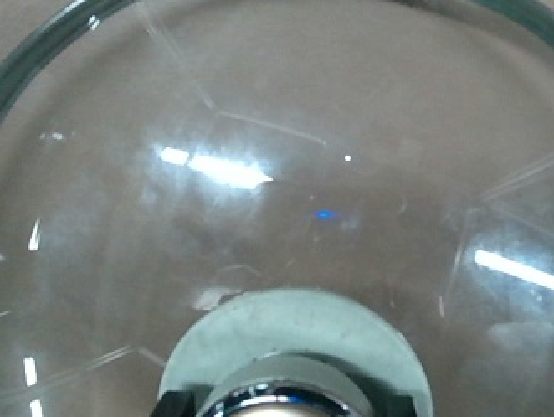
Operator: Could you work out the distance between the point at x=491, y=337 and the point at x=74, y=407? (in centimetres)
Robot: approx. 14.3 centimetres
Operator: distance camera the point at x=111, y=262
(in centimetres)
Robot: approx. 22.0 centimetres
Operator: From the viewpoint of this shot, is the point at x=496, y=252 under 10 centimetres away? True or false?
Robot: false
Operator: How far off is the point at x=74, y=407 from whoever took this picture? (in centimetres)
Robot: approx. 22.7 centimetres
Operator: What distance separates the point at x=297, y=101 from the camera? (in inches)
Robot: approx. 7.9 inches
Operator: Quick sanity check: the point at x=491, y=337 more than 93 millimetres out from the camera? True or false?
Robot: true
